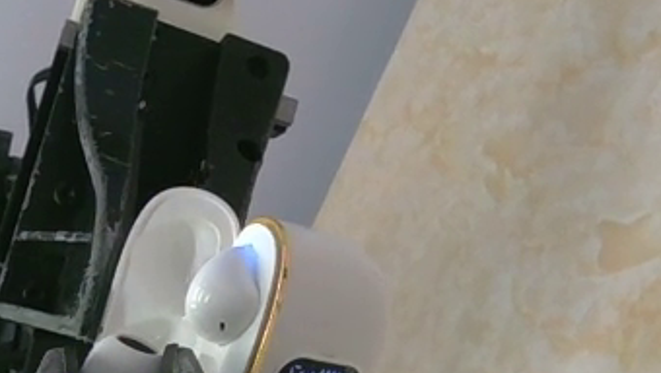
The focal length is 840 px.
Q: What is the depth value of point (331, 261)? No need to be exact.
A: roughly 153 mm
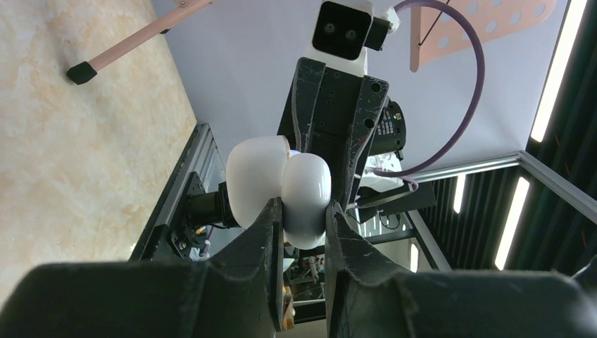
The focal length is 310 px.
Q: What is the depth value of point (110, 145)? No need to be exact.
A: roughly 396 mm
